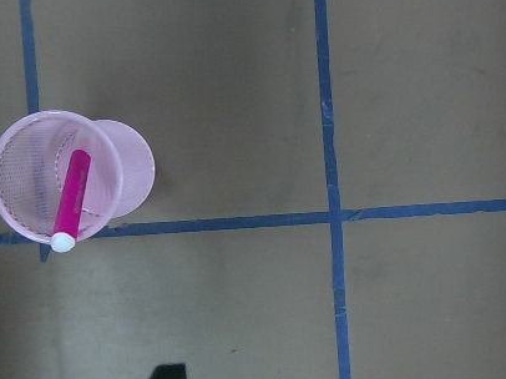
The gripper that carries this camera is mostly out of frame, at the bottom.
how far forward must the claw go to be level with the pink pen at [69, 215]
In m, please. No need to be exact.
0.23 m
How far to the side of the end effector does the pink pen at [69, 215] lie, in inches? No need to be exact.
left: 7 in
